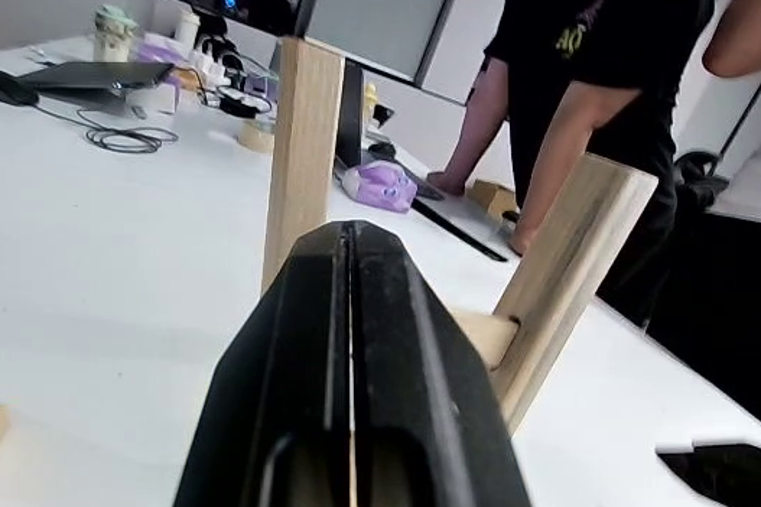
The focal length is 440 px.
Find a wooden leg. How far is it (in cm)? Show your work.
Location: (312, 71)
Endpoints: (273, 165), (331, 170)
Apparent size = √((331 - 273)² + (170 - 165)²) = 58 px
Actual size ≈ 2.2 cm
Distance = focal length · actual size / apparent size = 440 · 2.2 / 58 = 16.7 cm
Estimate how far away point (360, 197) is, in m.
0.815
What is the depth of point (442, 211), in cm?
94.1
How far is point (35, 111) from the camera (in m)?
0.675
